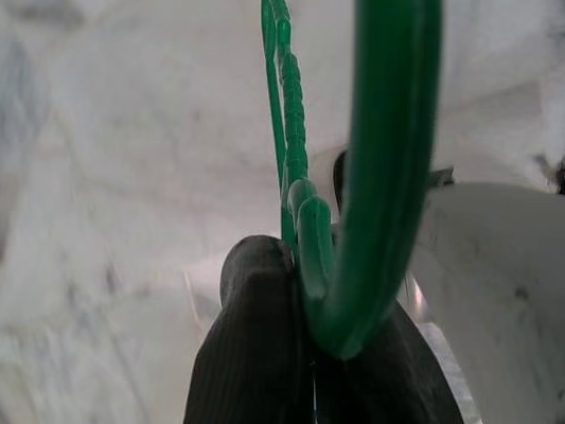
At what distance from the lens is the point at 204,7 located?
58.2 centimetres

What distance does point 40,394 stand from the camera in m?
0.748

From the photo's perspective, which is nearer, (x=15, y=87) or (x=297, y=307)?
(x=297, y=307)

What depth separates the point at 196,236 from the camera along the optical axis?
2.105 ft

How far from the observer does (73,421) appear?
2.449ft

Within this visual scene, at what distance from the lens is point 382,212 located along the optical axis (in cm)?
7.7

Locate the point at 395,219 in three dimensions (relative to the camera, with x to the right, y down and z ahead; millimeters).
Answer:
(20, 1, 77)

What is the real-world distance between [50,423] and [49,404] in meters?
0.041

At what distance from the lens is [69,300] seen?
0.697m

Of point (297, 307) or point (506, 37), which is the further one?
point (506, 37)

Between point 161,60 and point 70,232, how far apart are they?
30.6 centimetres

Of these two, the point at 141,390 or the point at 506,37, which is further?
the point at 141,390

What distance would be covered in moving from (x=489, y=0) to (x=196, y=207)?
0.473 meters

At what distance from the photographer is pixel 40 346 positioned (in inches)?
28.61

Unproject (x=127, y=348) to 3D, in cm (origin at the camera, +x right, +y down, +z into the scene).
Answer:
(-25.9, 22.8, 69.8)

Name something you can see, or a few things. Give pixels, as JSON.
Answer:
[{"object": "thin green plastic hanger", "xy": [380, 154]}]

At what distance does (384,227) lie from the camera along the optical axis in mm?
76
